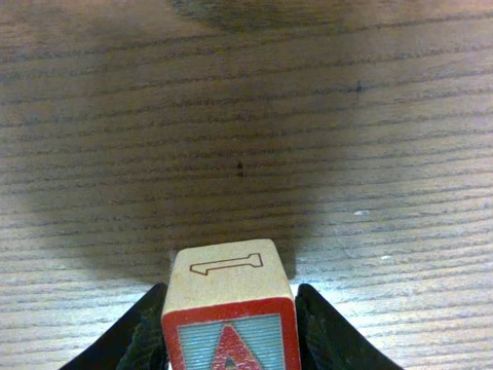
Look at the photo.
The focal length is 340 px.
Distance of the wooden block at (x=226, y=272) from the lens, in centimeters?
8.3 centimeters.
pointing at the wooden block at (x=226, y=272): required horizontal and vertical move
Report lengths in centimeters.
0.0 centimeters right; 1.6 centimeters up.
